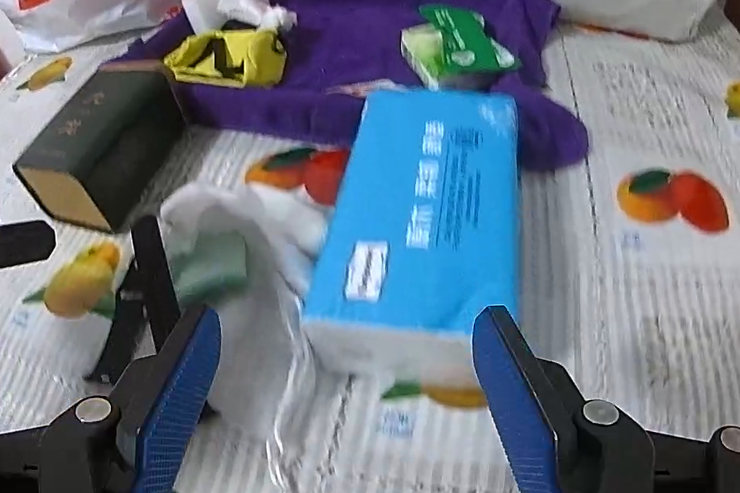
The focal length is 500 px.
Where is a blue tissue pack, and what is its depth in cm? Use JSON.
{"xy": [423, 236], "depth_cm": 20.9}
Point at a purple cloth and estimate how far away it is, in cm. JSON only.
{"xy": [352, 18], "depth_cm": 46.9}
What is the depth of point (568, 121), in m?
0.30
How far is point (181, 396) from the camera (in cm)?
8.8
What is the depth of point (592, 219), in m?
0.27
